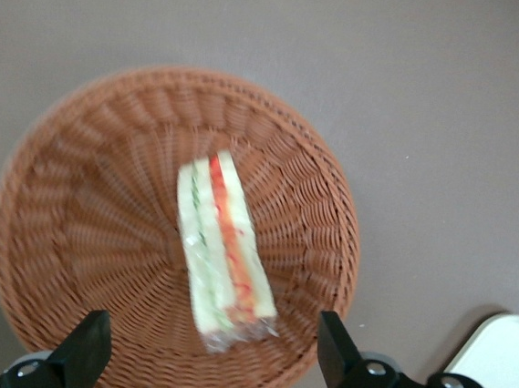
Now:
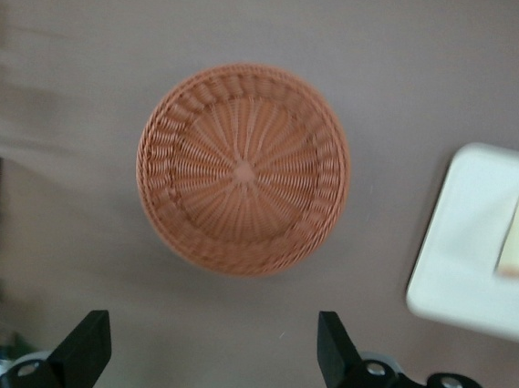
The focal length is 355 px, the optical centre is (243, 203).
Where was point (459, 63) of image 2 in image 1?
out of view
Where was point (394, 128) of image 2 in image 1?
[423, 253]
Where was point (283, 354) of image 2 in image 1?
out of view
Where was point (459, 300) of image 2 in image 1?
out of view
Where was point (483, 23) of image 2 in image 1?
out of view
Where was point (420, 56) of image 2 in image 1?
[495, 165]
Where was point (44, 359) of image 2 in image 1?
on the gripper
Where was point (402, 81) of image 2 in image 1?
[458, 191]
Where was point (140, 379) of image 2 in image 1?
out of view
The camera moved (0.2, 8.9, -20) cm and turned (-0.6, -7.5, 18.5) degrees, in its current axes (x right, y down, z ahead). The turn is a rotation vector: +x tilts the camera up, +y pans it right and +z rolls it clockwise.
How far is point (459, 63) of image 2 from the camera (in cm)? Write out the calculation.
In image 1: out of view, so can't triangulate
Depth by eye ~ 49.8 cm
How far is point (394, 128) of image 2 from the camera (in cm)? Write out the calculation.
In image 1: (423, 253)
Lens distortion: small
Without the rotation = (423, 253) rotated by (0.6, 7.5, -18.5) degrees = (492, 181)
Parallax in x = 492 - 394 = 98 px
Pixels from centre = 492 - 243 = 249 px
Depth = (focal length * move right - pixels from centre * move ahead) / parallax = (355 * 0.2 - 249 * (-20)) / 98 = (71 - (-4980)) / 98 = 5051 / 98 = 51.5 cm
